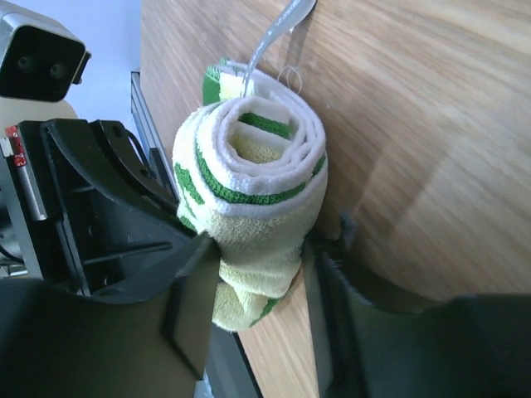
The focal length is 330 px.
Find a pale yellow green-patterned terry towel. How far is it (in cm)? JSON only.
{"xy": [251, 163], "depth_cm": 10.8}
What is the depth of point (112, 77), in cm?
55.8
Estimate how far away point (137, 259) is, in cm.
18.2
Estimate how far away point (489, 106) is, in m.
0.079
